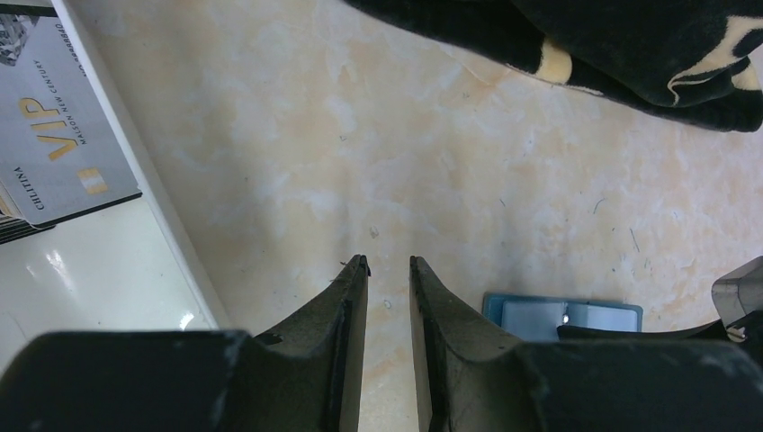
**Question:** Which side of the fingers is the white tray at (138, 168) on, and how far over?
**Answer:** left: 4.7 in

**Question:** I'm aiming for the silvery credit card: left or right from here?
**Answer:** left

